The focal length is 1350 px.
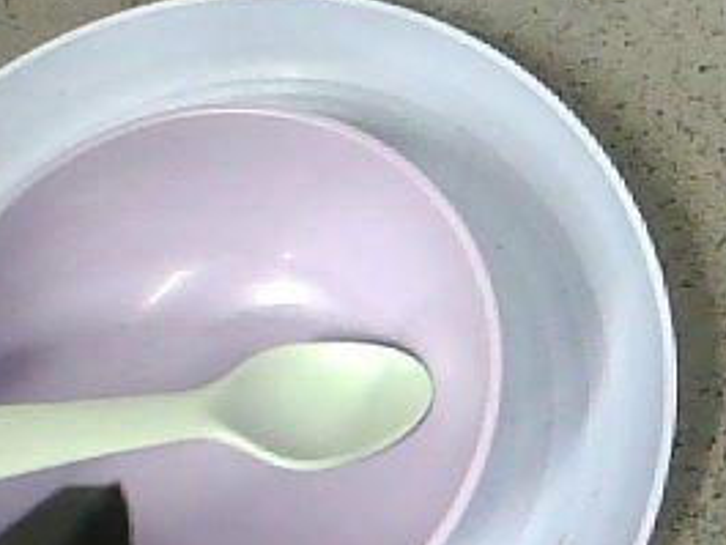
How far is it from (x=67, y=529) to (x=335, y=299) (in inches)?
9.85

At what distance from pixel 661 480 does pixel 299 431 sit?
0.088 metres

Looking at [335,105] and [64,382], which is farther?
[335,105]

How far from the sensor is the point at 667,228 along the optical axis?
36.3 centimetres

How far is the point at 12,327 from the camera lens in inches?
13.52

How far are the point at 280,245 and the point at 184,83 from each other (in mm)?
62

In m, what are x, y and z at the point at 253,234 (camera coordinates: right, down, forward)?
(-0.028, -0.010, 0.358)

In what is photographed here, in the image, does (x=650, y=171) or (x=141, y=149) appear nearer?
(x=141, y=149)

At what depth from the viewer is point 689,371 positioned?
1.138ft

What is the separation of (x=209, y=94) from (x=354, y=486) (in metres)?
0.122

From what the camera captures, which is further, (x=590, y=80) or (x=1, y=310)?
(x=590, y=80)

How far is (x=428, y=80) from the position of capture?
0.372 meters

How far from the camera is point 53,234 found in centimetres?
34.5

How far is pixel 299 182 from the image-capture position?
343mm

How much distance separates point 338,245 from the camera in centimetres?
35.1

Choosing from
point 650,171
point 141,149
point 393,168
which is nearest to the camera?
point 393,168

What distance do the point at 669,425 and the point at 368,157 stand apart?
0.311ft

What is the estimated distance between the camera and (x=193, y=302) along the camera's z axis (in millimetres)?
365

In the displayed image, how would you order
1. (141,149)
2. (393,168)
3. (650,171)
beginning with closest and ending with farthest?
1. (393,168)
2. (141,149)
3. (650,171)

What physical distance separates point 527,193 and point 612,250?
0.031 metres

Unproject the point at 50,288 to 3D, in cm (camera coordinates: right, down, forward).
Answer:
(-7.7, 0.4, 35.0)

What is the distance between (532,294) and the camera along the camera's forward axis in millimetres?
353

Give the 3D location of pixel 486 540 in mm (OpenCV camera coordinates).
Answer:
(30, 66, 333)
